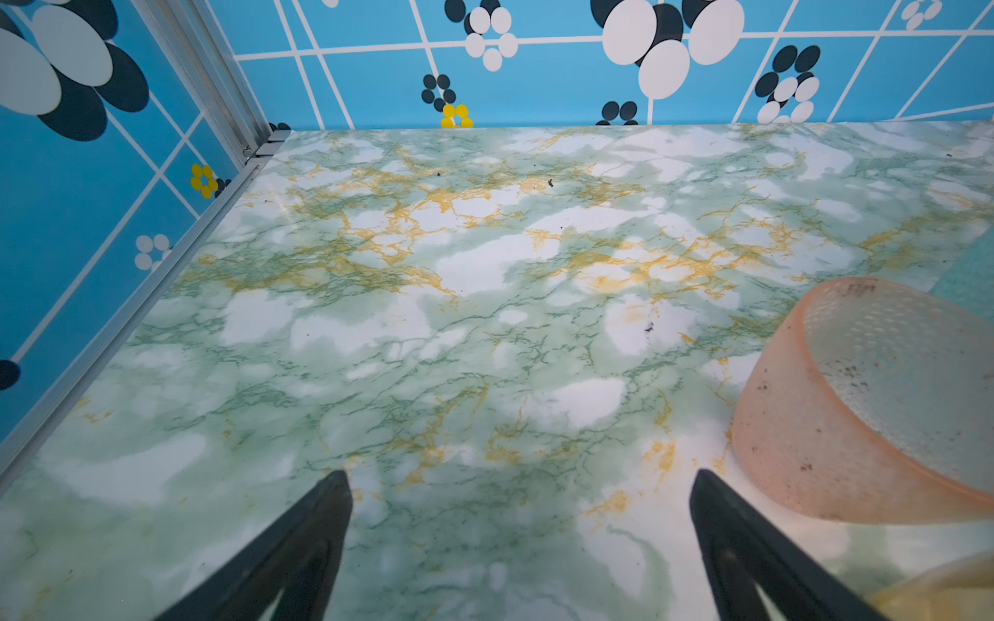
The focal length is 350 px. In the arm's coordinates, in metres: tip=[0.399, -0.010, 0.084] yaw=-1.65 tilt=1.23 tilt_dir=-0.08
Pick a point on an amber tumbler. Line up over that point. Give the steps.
Amber tumbler: pixel (885, 451)
Spot straight below the gripper: (516, 544)
Error right in the picture ≈ 0.102 m
Error up in the picture ≈ 0.006 m
Picture right, in the arm's axes = (cos(yaw), sin(yaw)) = (cos(-1.65), sin(-1.65)) = (-0.079, -0.997)
Picture up, in the arm's axes = (-sin(yaw), cos(yaw)) = (0.997, -0.079)
Move = error right × picture right + error up × picture up = 0.102 × (-0.079, -0.997) + 0.006 × (0.997, -0.079) = (-0.002, -0.102) m
Target = tip + move = (0.399, -0.010) + (-0.002, -0.102) = (0.397, -0.112) m
Length of the move = √((-0.002)² + (-0.102)²) = 0.102 m
Lined up to begin with (within 0.02 m)? 0.102 ≥ 0.02, so no
